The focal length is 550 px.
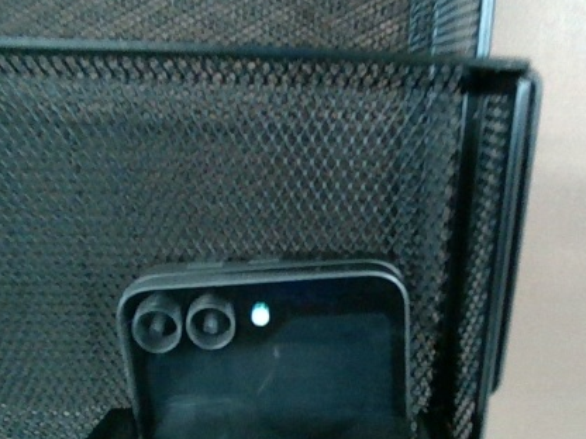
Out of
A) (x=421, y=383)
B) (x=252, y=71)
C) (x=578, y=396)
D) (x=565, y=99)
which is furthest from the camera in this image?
(x=578, y=396)

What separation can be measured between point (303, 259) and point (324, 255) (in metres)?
0.131

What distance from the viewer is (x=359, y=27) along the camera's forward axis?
0.821ft

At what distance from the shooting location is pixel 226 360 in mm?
137

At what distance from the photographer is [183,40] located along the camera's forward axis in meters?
0.255

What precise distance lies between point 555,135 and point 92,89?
8.77 inches

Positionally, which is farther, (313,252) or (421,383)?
(313,252)

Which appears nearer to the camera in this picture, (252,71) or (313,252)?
(252,71)

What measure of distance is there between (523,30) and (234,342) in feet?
0.664

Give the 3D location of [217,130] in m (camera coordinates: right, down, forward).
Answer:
(-0.035, -0.042, 0.262)

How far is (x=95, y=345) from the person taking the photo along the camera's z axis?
291 mm

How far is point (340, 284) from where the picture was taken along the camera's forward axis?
0.428 feet

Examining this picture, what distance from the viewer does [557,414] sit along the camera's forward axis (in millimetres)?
296

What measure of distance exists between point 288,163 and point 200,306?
14.2 centimetres

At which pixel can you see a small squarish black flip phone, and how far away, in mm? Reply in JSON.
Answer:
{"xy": [269, 415], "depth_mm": 140}

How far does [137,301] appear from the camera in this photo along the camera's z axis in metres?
0.136

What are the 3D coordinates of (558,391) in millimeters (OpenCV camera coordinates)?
(148, 96, 293)

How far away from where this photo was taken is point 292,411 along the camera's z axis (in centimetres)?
13.9
